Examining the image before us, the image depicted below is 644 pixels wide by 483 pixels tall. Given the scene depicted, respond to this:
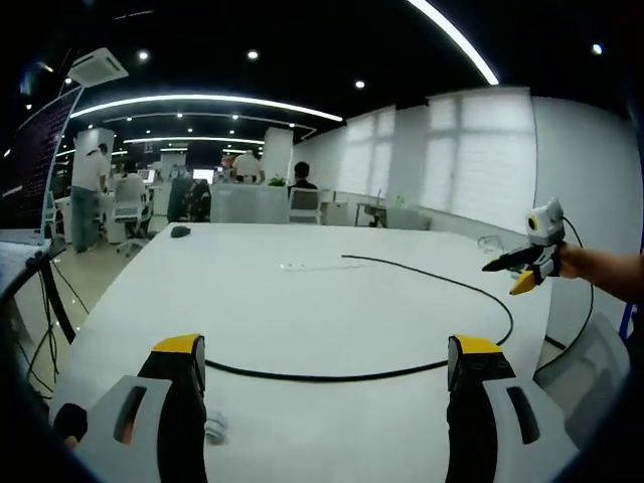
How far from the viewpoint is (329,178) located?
5.197 metres

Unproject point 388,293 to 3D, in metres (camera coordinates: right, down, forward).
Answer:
(0.157, 0.122, 0.504)

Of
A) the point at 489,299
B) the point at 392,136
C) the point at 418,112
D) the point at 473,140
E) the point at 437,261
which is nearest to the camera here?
the point at 489,299

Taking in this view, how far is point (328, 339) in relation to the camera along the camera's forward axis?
0.316 metres

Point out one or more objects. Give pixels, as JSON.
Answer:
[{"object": "cable", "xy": [332, 378]}]

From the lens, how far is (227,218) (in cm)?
107.0

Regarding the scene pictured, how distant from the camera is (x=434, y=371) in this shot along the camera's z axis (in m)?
0.246

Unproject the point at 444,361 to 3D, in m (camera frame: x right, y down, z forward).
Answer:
(0.190, 0.189, 0.266)

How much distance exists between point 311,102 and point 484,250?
447.9cm

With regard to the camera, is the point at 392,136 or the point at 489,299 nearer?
the point at 489,299

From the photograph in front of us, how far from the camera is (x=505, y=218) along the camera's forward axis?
5.831ft

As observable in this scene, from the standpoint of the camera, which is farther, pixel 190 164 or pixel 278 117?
pixel 278 117

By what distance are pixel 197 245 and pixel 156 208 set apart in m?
5.162

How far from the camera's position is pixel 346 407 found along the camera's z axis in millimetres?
192

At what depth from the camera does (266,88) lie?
335.7 cm

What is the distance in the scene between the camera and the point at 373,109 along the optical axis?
3656 millimetres

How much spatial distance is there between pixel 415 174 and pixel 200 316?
332.1 cm

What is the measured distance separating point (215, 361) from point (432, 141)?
11.143ft
